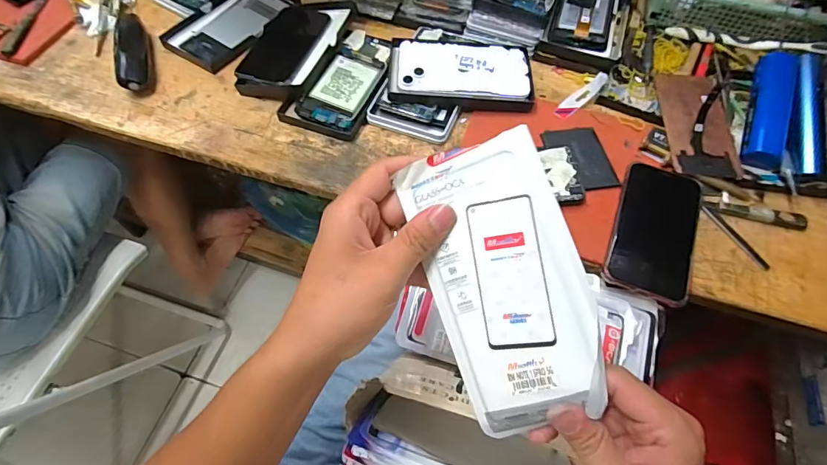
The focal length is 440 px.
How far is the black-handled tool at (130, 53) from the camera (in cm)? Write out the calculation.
Edge pixels: (133, 13), (133, 93)
Actual span parallel to the image plane ≈ 10.5 cm
Span in the image = 93 - 13 = 80 px
Depth = focal length × actual span / span in the image = 440 × 10.5 / 80 = 57.8 cm
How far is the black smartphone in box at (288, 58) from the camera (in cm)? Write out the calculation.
Edge pixels: (327, 2), (252, 97)
Actual span parallel to the image plane ≈ 16.0 cm
Span in the image = √((327 - 252)² + (97 - 2)²) = 121 px
Depth = focal length × actual span / span in the image = 440 × 16.0 / 121 = 58.2 cm
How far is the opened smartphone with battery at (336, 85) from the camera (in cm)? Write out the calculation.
Edge pixels: (365, 32), (317, 125)
Actual span parallel to the image plane ≈ 13.1 cm
Span in the image = √((365 - 317)² + (125 - 32)²) = 105 px
Depth = focal length × actual span / span in the image = 440 × 13.1 / 105 = 54.9 cm
